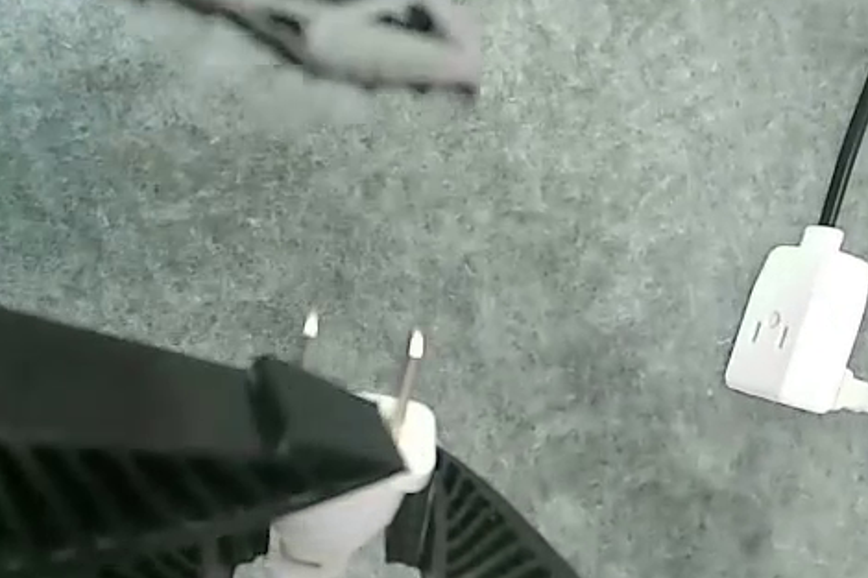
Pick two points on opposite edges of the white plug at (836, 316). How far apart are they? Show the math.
True size ≈ 4.9 cm
Endpoints: (809, 410), (854, 255)
Size in pixels = √((854 − 809)² + (410 − 255)²) = 161 px
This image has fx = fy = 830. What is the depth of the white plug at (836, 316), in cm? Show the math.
Distance = focal length × true size / size in pixels = 830 × 4.9 / 161 = 25.3 cm
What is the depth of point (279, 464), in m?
0.084
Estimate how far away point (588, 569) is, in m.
0.284
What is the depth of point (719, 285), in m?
0.276
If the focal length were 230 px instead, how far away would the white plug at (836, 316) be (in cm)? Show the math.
Distance = focal length × true size / size in pixels = 230 × 4.9 / 161 = 7.0 cm
